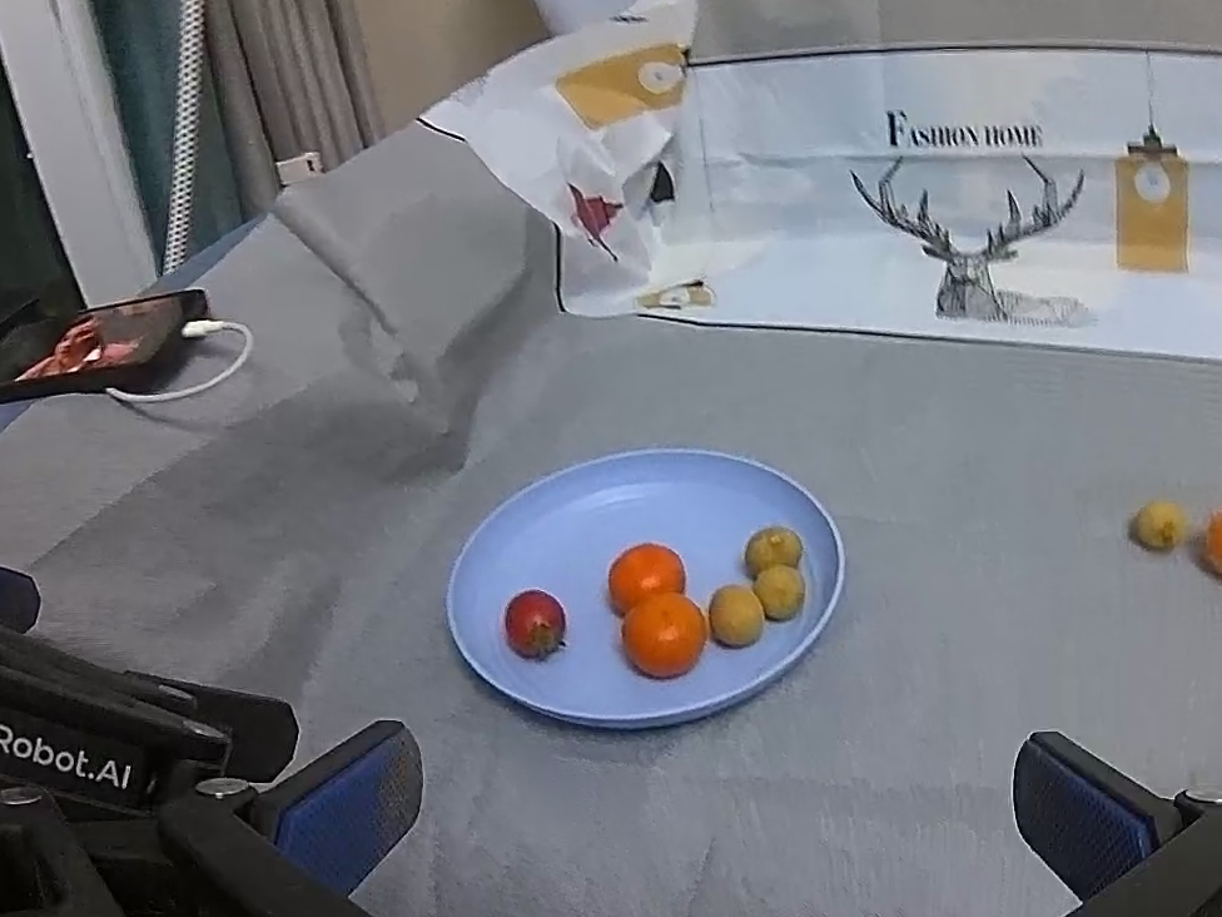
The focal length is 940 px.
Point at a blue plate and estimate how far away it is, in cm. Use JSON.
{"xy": [541, 528], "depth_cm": 50.4}
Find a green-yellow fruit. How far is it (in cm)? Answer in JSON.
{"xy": [1157, 524], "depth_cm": 44.4}
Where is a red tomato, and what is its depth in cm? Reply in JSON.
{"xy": [535, 624], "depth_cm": 42.6}
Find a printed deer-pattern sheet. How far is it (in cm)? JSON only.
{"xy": [1104, 227], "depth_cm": 67.8}
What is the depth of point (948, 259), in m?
0.720
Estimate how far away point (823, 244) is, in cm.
75.4
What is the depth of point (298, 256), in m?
0.492
